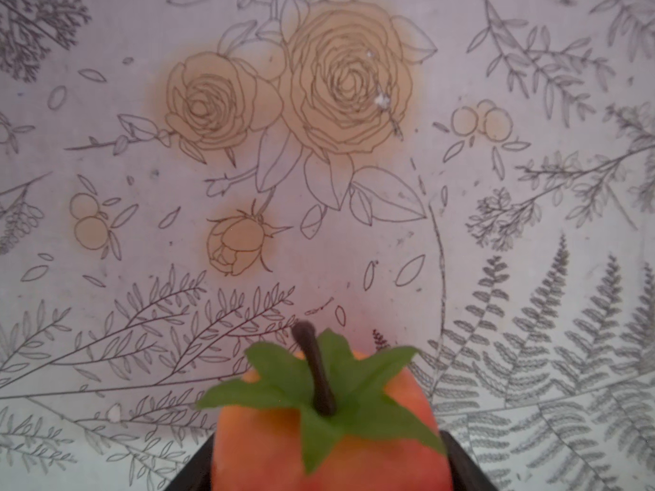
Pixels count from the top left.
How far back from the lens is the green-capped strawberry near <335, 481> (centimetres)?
6 cm
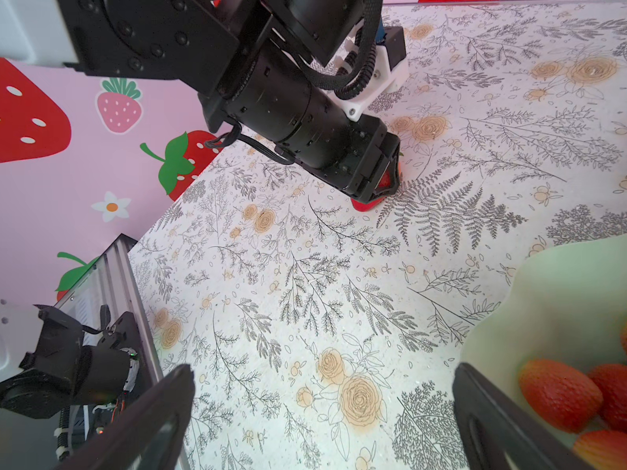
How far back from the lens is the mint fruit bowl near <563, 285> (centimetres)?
17 cm
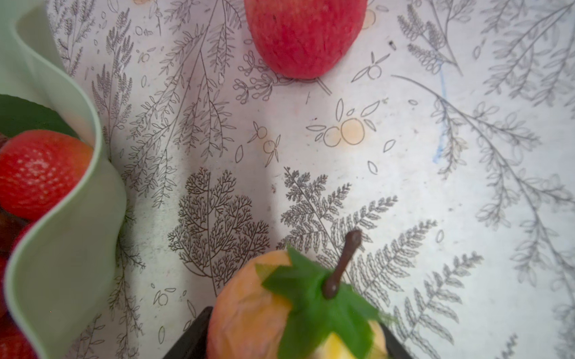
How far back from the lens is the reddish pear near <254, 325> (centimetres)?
6 cm
